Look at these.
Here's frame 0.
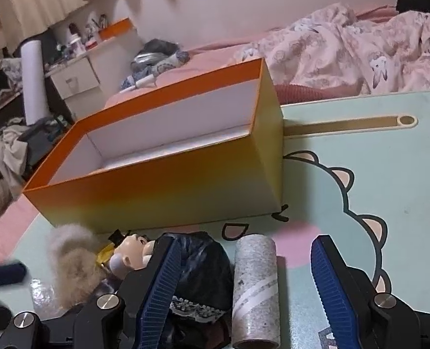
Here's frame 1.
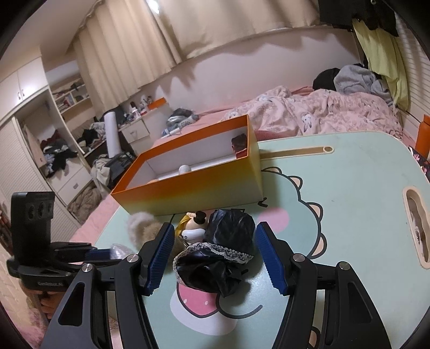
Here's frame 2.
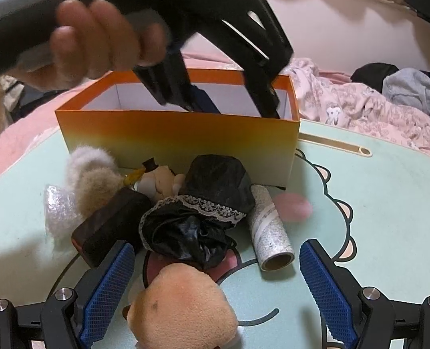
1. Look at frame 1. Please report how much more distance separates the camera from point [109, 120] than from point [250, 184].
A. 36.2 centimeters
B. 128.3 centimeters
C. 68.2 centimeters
B.
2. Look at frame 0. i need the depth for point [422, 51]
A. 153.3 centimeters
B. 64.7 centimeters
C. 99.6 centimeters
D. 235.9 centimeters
B.
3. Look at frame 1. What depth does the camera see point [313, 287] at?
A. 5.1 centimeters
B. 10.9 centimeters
A.
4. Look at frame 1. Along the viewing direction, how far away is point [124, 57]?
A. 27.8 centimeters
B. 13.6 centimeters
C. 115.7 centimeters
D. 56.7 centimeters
C.
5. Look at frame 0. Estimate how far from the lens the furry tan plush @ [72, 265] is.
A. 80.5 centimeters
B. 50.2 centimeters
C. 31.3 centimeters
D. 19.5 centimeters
D.
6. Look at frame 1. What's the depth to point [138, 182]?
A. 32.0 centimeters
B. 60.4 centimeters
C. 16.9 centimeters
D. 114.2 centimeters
A.
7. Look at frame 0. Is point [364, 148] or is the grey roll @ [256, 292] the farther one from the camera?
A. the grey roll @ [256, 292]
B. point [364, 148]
B.
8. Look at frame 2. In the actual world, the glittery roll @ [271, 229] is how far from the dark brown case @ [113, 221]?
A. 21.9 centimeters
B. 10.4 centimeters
B.
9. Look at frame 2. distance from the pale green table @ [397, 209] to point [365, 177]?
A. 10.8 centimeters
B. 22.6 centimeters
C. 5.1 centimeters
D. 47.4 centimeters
C.
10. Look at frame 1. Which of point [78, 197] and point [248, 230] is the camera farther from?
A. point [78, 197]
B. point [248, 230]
A.
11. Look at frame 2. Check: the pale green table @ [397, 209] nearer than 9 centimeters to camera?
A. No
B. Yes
A.
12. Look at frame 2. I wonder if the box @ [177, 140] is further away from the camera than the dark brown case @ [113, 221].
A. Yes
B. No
A.
